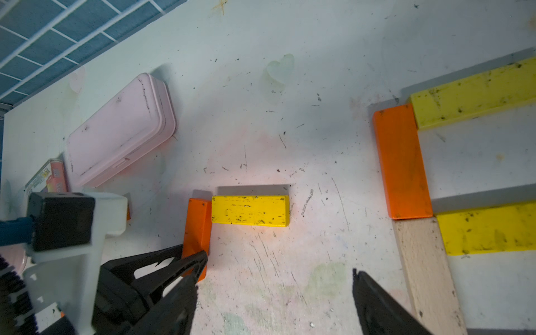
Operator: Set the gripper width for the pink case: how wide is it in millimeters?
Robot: 95 mm
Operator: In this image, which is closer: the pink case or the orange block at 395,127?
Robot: the orange block
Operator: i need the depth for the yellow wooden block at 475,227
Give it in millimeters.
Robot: 138 mm
